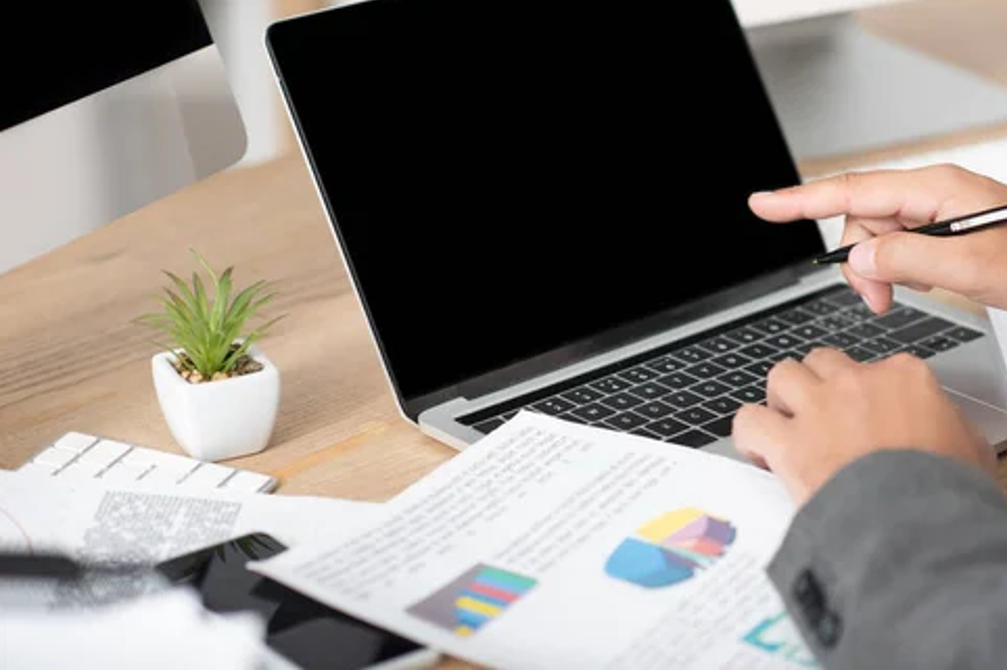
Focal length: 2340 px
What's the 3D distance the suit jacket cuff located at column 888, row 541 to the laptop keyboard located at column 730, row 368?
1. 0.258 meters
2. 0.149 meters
1

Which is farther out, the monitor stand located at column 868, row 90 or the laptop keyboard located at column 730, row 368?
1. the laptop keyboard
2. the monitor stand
2

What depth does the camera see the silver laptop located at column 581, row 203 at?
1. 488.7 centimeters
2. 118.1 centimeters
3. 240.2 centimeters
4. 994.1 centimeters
2

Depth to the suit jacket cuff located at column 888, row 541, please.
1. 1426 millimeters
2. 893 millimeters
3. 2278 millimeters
2

